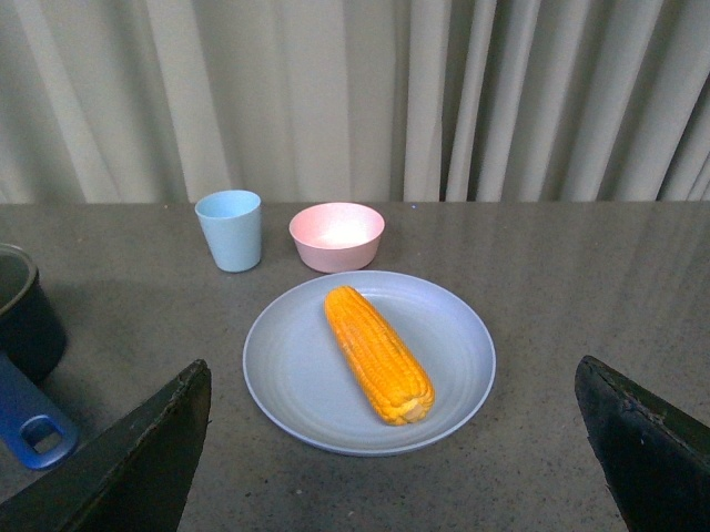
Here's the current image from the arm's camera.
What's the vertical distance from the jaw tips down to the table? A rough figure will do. 24 centimeters
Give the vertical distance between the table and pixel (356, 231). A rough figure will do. 2 centimeters
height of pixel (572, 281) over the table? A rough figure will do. 0 centimeters
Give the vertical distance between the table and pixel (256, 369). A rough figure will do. 2 centimeters
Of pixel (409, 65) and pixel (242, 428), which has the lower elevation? pixel (242, 428)
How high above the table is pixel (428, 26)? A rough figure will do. 26 centimeters
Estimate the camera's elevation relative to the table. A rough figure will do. 31 centimeters
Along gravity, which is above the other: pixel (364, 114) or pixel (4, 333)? pixel (364, 114)
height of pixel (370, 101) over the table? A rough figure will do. 16 centimeters
